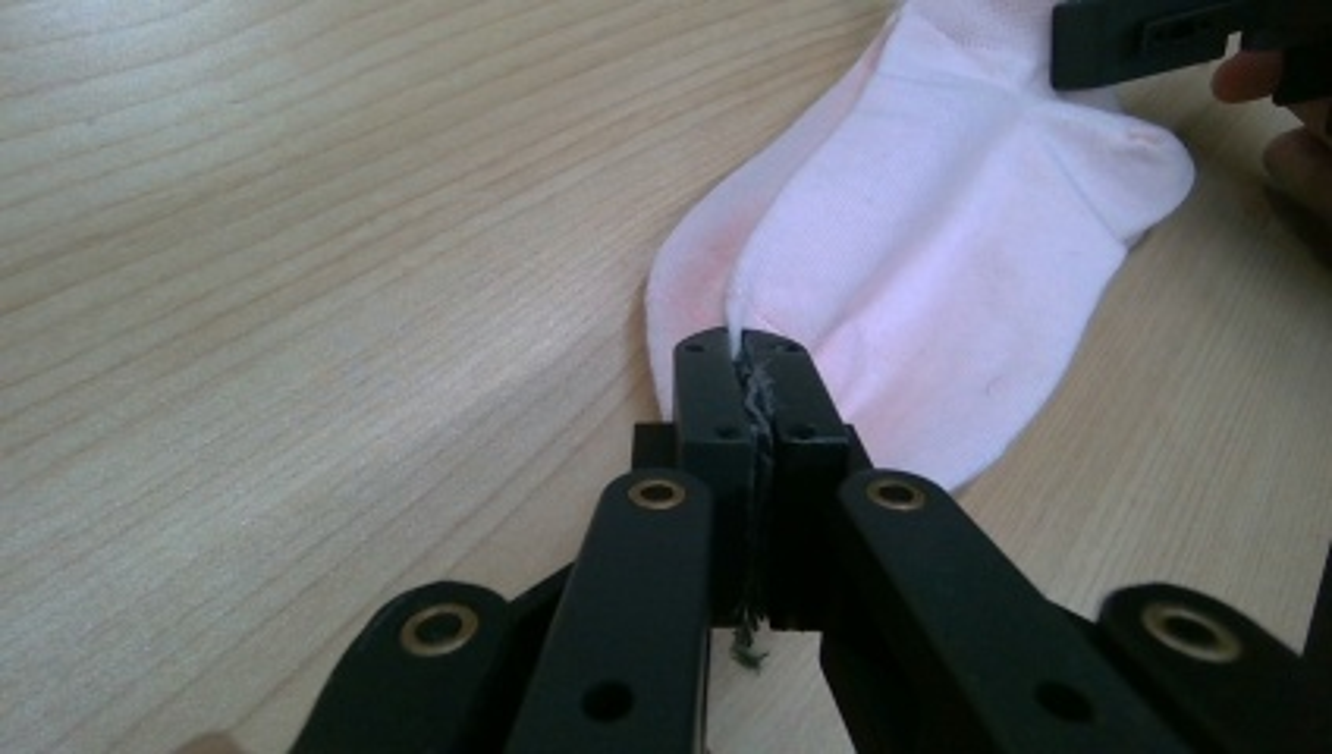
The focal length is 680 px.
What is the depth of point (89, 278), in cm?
10.1
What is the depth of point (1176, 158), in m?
0.193
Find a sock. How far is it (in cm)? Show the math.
Position in the image: (918, 234)
Edges: (786, 133), (1043, 400)
Size in the image = sqrt((1043 - 786)^2 + (400 - 133)^2) = 371 px
Physical size: about 8.3 cm
Distance from the camera = focal length * physical size / size in the image = 680 * 8.3 / 371 = 15.2 cm
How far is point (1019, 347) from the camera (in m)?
0.149
